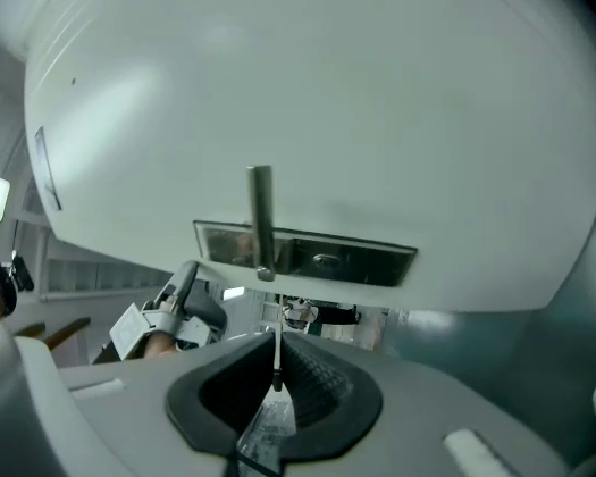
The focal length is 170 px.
Guess how far the lock plate at (x=367, y=262) is from the lens. Measure in cm. No need to be exact. Answer: 23 cm
